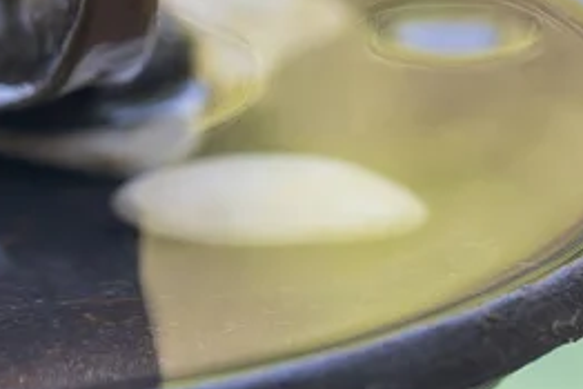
How long is the white pebble at (268, 201) please? I need it in cm. Tell me briefly. End to end, the white pebble at (268, 201) spans about 4.0 cm.
